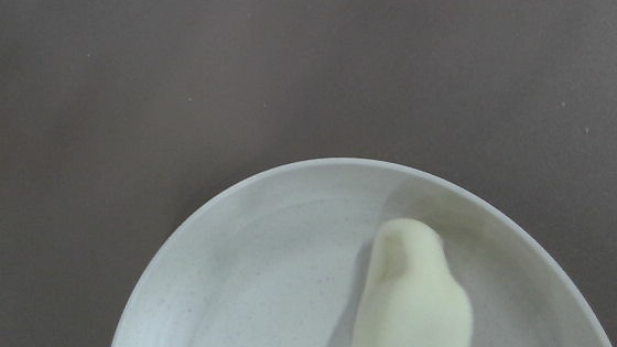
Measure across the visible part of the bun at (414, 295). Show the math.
Real size ≈ 4.4 cm
Endpoints: (361, 295), (467, 295)
Apparent size = 467 - 361 = 106 px
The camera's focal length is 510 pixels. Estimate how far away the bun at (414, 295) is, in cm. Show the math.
Distance from the camera = focal length · real size / apparent size = 510 · 4.4 / 106 = 21.2 cm
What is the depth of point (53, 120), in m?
0.318
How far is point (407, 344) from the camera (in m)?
0.217
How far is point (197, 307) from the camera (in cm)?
23.9
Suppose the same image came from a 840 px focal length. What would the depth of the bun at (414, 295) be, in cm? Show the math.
Distance from the camera = focal length · real size / apparent size = 840 · 4.4 / 106 = 34.9 cm
